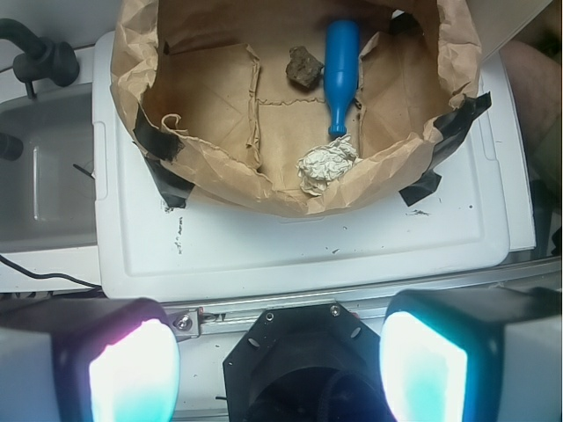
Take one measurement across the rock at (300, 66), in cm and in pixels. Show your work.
Physical size ≈ 3.4 cm
Endpoints: (289, 61), (321, 76)
Size in the image = √((321 − 289)² + (76 − 61)²) = 35 px
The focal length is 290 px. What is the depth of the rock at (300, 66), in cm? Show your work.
Distance = focal length × physical size / size in the image = 290 × 3.4 / 35 = 28.2 cm
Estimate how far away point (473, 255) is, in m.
0.266
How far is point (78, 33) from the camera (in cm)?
29.8
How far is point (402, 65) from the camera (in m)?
0.282
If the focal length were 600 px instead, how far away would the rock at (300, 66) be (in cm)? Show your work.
Distance = focal length × physical size / size in the image = 600 × 3.4 / 35 = 58.3 cm
